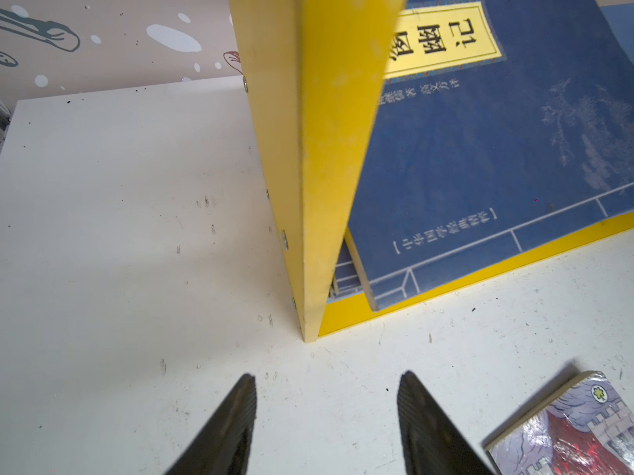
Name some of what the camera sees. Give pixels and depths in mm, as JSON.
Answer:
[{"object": "red-and-grey Hamlet book", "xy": [582, 432], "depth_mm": 224}]

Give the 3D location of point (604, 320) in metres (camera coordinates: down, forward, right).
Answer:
(0.083, 0.275, 0.308)

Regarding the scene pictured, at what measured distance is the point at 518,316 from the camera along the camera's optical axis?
275 mm

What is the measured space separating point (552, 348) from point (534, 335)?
0.02 metres

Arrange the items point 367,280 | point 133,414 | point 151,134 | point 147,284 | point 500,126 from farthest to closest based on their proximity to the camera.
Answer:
point 151,134, point 147,284, point 133,414, point 500,126, point 367,280

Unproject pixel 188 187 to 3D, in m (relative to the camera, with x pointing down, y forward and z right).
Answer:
(-0.057, 0.329, -0.155)

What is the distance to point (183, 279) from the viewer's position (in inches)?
11.05

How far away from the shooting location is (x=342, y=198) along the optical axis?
2.29 inches

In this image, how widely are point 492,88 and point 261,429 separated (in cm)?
27.8

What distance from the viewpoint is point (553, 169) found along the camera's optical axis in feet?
0.41

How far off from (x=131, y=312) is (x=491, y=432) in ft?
1.13

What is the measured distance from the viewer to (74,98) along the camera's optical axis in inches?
15.11

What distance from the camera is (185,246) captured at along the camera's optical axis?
0.30 m

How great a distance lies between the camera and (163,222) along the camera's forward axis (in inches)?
12.12

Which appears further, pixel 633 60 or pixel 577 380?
pixel 577 380

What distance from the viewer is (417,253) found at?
0.11 metres

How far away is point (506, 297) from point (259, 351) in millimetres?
263

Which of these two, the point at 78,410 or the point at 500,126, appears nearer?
the point at 500,126
